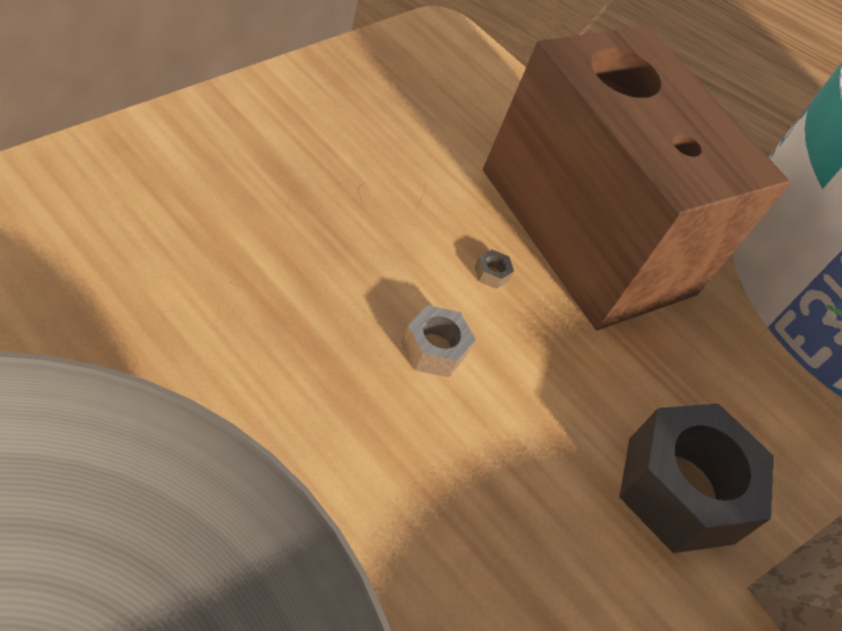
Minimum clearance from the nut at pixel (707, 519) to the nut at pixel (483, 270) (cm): 5.7
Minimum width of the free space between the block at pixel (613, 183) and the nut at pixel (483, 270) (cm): 1.5
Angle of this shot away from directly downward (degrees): 39
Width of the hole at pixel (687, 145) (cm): 0.8
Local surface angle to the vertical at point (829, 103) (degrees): 0
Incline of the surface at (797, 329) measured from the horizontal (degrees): 89
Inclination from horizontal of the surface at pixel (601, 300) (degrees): 90
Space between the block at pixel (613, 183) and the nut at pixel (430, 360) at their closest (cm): 4.2
